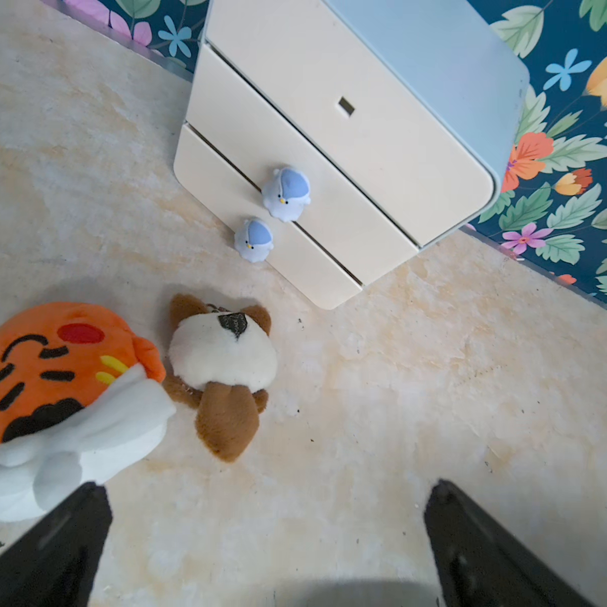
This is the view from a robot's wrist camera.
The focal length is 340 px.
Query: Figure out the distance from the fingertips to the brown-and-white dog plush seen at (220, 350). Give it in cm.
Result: 12.6 cm
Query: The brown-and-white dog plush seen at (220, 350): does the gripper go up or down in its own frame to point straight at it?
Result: down
